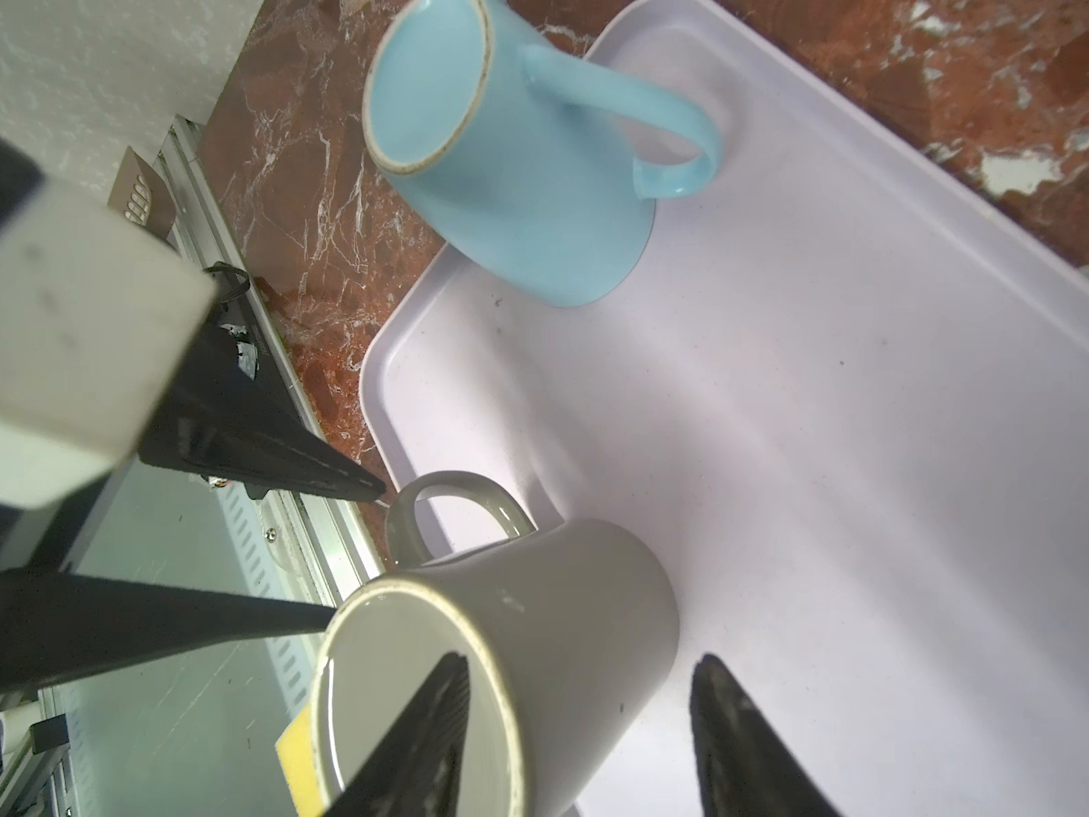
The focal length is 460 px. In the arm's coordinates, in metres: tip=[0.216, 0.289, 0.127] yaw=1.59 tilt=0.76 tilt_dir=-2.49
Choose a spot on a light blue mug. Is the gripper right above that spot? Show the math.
Light blue mug: at (516, 162)
Going straight down, the gripper lands at: (702, 571)
Error right in the image ≈ -0.032 m
Error up in the image ≈ 0.132 m
Image right, in the arm's axes = (cos(yaw), sin(yaw)) = (cos(1.59), sin(1.59)) = (-0.019, 1.000)
Image up, in the arm's axes = (-sin(yaw), cos(yaw)) = (-1.000, -0.019)
Move = error right × image right + error up × image up = -0.032 × (-0.019, 1.000) + 0.132 × (-1.000, -0.019) = (-0.131, -0.035) m
Target = tip + move = (0.216, 0.289) + (-0.131, -0.035) = (0.085, 0.254) m
Distance to move = √((-0.131)² + (-0.035)²) = 0.136 m
Lined up (within 0.02 m)? 0.136 ≥ 0.02, so no
